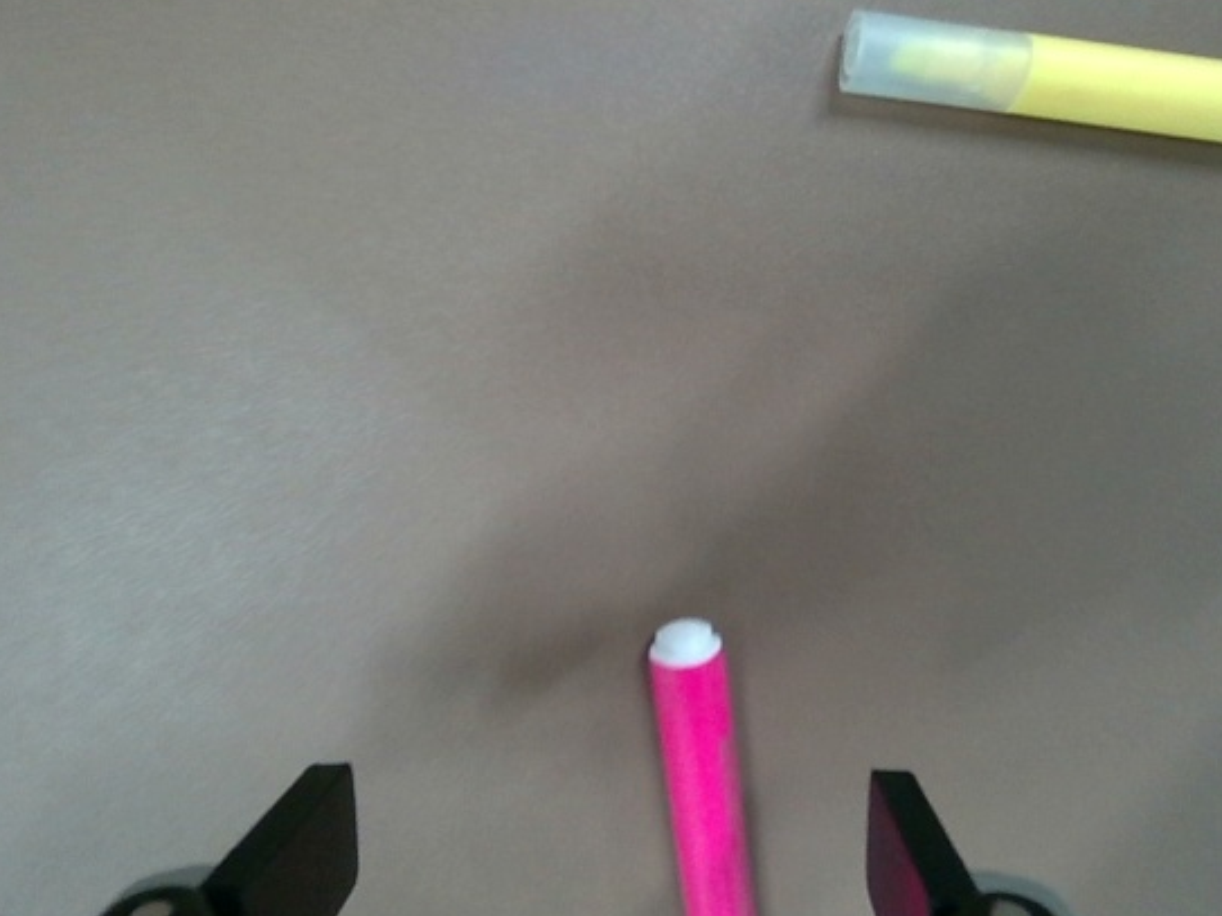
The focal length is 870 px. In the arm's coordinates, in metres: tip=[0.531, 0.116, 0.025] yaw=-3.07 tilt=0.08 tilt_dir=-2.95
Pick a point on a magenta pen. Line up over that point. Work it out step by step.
Magenta pen: at (705, 809)
Going straight down, the gripper lands at: (618, 724)
Gap right in the picture: about 0.019 m
Gap up in the picture: about -0.018 m
Picture right, in the arm's axes = (cos(yaw), sin(yaw)) = (cos(-3.07), sin(-3.07)) = (-0.997, -0.072)
Picture up, in the arm's axes = (-sin(yaw), cos(yaw)) = (0.072, -0.997)
Move = gap right * picture right + gap up * picture up = 0.019 * (-0.997, -0.072) + (-0.018) * (0.072, -0.997) = (-0.020, 0.017) m
Goal = tip + move = (0.531, 0.116) + (-0.020, 0.017) = (0.511, 0.133) m
Distance to move = sqrt((-0.020)^2 + 0.017^2) = 0.026 m
Already lined up (within 0.02 m)? 0.026 >= 0.02, so no
